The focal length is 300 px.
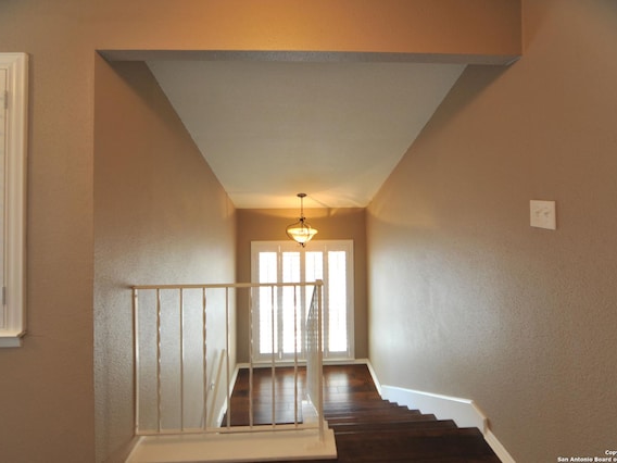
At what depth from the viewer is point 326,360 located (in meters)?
5.26

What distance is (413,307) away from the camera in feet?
9.66

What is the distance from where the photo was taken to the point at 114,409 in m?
1.42

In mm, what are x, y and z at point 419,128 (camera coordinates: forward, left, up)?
(2610, -956, 884)

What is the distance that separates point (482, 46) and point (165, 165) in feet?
6.24

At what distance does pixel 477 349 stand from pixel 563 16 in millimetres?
1675

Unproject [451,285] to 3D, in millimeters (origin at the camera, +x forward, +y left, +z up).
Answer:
(2152, -1010, -380)

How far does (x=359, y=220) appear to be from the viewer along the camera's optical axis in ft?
17.6

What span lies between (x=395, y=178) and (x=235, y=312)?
11.2ft

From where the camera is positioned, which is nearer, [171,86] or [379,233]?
[171,86]

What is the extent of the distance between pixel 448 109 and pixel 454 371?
1827 mm

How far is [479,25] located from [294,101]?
3.81ft

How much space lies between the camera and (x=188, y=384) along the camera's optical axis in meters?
2.41

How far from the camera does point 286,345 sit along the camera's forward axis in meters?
5.16

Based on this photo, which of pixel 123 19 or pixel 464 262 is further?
pixel 464 262

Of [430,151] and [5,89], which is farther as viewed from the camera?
[430,151]

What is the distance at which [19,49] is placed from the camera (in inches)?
50.0

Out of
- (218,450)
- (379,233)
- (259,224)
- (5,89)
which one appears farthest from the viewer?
(259,224)

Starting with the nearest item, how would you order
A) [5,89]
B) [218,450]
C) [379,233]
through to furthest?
1. [5,89]
2. [218,450]
3. [379,233]

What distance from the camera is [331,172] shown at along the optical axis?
11.6ft

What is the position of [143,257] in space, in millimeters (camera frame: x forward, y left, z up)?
(1695, 936, -145)

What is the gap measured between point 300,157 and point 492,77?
1801 mm

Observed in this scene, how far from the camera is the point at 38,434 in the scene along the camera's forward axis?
4.21ft
